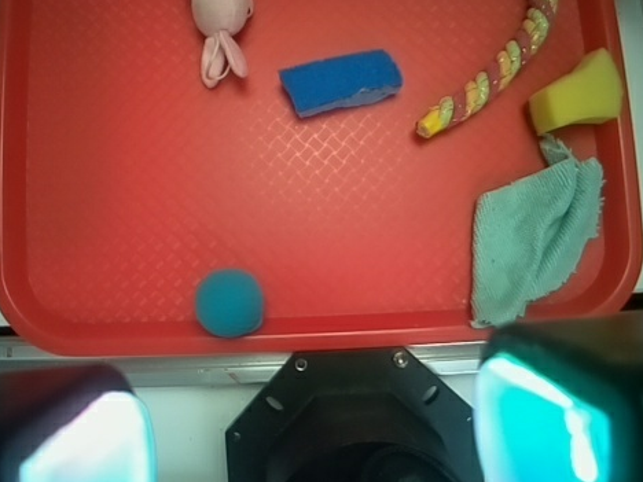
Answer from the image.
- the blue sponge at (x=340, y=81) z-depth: 29.1 centimeters
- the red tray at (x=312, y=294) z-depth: 29.4 centimeters
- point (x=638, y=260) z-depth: 28.9 centimeters
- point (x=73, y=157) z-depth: 29.4 centimeters
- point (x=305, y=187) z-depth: 29.7 centimeters
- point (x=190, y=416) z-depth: 29.6 centimeters
